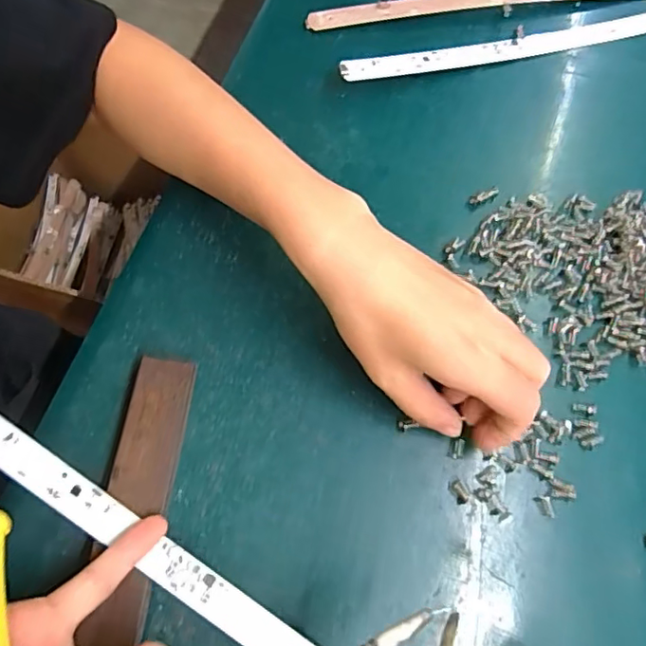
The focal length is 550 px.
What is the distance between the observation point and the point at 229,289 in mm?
325

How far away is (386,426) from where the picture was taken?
0.31m

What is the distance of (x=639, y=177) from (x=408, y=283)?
0.773 ft

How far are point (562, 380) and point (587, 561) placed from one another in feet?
0.31

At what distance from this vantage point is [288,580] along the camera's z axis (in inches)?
10.88

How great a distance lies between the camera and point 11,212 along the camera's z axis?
0.95 meters

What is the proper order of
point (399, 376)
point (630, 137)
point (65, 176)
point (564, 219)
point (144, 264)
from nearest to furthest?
point (399, 376)
point (144, 264)
point (564, 219)
point (630, 137)
point (65, 176)

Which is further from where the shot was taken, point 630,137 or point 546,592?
point 630,137

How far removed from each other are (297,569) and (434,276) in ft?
0.52

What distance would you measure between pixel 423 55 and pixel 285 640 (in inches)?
14.98

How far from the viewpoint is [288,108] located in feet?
1.27

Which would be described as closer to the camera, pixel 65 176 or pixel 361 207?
pixel 361 207

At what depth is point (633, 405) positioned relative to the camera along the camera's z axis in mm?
335

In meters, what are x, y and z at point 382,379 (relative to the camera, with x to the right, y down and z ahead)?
(0.027, 0.026, 0.275)

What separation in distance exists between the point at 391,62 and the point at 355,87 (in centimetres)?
3.2

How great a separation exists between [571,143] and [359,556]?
1.027 ft

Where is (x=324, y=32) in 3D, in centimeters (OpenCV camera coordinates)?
(-0.1, -22.6, 41.2)

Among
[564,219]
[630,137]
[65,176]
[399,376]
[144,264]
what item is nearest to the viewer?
[399,376]

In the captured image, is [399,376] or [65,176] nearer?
[399,376]

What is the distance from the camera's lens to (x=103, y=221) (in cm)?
96.6

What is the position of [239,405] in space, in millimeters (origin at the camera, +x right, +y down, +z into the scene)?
(-49, 45, 304)

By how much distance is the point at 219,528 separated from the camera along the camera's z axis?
0.28 metres

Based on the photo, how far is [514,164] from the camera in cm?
38.4
